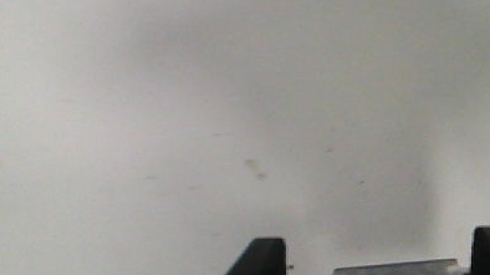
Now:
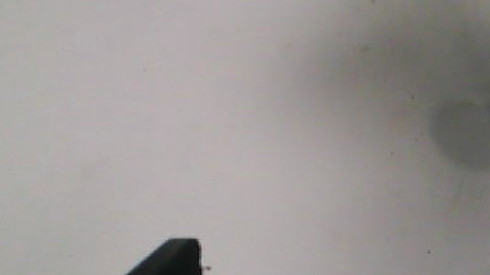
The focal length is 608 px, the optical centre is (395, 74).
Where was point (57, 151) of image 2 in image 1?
out of view
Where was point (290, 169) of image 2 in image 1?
out of view
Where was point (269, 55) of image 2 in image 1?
out of view
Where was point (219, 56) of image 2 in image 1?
out of view
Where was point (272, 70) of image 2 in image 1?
out of view
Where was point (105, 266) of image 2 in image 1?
out of view
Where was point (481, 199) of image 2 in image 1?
out of view
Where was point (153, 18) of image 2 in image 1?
out of view
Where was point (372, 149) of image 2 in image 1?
out of view
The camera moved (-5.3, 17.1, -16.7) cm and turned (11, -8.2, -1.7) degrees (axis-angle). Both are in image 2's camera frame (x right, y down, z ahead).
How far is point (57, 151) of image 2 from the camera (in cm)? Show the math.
Match in image 1: out of view, so can't triangulate
Depth by eye ~ 37.4 cm
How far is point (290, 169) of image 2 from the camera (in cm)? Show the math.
Match in image 1: out of view, so can't triangulate
Depth by eye ~ 33.8 cm
